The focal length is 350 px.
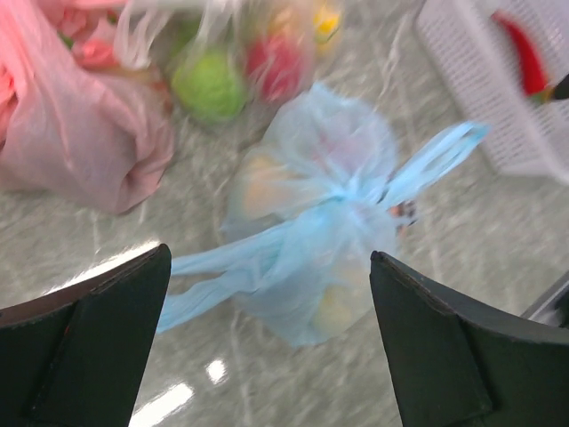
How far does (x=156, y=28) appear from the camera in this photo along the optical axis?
0.316 metres

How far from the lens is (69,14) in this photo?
28.3 cm

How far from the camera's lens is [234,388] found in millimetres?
371

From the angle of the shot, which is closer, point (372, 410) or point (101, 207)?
point (101, 207)

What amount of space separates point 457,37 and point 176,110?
0.392 metres

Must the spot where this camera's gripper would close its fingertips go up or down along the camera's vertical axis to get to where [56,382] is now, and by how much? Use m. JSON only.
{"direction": "down", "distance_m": 0.019}

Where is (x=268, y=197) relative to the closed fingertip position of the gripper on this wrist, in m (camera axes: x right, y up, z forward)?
(-0.008, 0.034, 0.165)

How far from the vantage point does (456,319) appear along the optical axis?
0.263 ft

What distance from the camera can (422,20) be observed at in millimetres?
522

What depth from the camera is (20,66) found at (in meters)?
0.240

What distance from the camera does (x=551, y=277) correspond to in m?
0.543

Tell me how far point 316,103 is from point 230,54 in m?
0.098

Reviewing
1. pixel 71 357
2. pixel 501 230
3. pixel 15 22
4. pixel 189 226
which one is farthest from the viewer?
pixel 501 230

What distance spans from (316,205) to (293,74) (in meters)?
0.148

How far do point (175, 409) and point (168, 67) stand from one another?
349 millimetres

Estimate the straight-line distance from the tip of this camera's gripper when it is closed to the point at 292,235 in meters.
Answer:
0.146

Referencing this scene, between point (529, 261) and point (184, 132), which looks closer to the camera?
point (184, 132)

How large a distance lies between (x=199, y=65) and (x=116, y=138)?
0.355ft

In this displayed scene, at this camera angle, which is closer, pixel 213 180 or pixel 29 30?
pixel 29 30

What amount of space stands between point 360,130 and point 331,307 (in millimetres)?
175

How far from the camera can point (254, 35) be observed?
332mm

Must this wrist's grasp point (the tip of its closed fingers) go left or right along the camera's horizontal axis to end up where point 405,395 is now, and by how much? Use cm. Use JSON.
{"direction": "right", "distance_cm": 4.3}

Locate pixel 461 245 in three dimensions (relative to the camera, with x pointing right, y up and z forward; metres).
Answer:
(0.257, -0.042, 0.497)

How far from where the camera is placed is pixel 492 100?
1.552ft

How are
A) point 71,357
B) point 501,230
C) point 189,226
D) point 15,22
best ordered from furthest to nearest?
point 501,230, point 189,226, point 15,22, point 71,357

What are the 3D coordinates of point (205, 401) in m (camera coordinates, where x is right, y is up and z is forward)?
(-0.081, -0.194, 0.360)

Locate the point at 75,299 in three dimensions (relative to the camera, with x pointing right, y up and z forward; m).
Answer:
(-0.053, -0.021, 0.088)
